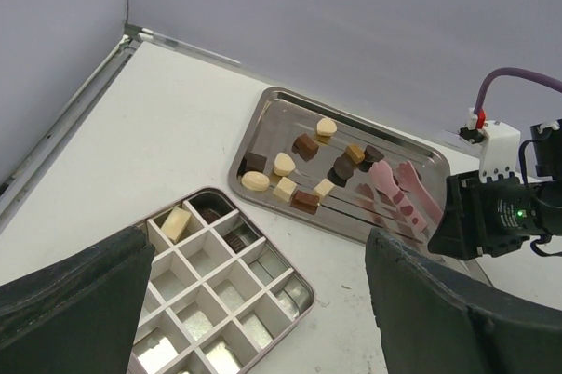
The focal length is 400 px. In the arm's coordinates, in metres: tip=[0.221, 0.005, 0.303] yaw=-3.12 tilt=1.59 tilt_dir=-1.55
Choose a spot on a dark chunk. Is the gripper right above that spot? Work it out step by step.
Dark chunk: pixel (303, 201)
Going straight down, the gripper lands: below the image
Offset right in the image: about 0.139 m
Offset up in the image: about 0.262 m
Image right, in the arm's axes = (cos(yaw), sin(yaw)) = (cos(-3.12), sin(-3.12)) = (-1.000, -0.022)
Image up, in the arm's axes = (-sin(yaw), cos(yaw)) = (0.022, -1.000)
Move = offset right * image right + offset up * image up = 0.139 * (-1.000, -0.022) + 0.262 * (0.022, -1.000) = (-0.133, -0.265) m
Goal = tip + move = (0.221, 0.005) + (-0.133, -0.265) = (0.088, -0.260) m
Distance to move = sqrt((-0.133)^2 + (-0.265)^2) = 0.297 m
Lined up (within 0.02 m)? 0.297 >= 0.02, so no
